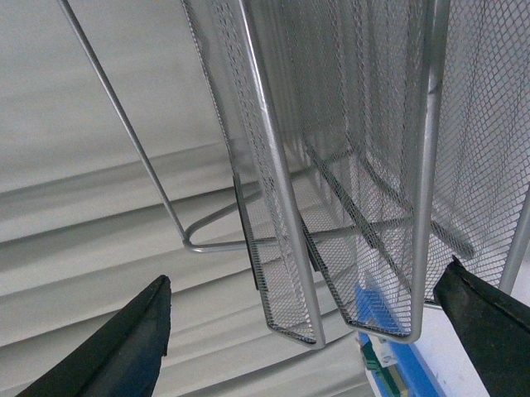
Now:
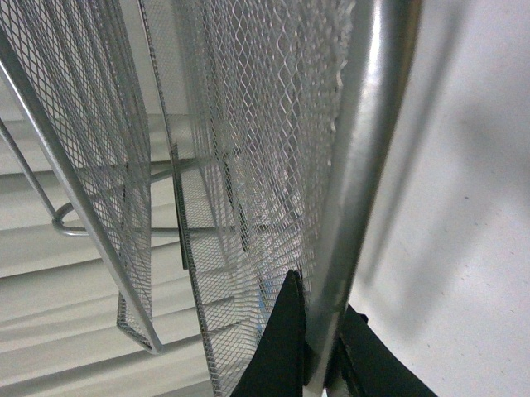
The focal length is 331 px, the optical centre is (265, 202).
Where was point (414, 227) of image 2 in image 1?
out of view
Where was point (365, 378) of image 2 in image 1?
on the gripper
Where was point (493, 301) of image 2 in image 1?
out of view
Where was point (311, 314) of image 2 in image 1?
on the gripper
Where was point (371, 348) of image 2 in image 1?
on the gripper
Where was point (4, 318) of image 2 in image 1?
hidden
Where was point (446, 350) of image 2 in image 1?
out of view
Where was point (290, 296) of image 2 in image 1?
on the gripper
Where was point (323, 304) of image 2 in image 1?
on the gripper
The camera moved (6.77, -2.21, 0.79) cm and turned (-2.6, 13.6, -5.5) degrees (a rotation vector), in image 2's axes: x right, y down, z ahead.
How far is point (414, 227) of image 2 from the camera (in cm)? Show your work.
In image 1: out of view, so can't triangulate
Depth ~ 15.9 cm
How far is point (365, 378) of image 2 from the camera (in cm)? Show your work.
In image 1: it moves with the camera, so can't triangulate
Depth ~ 6.1 cm
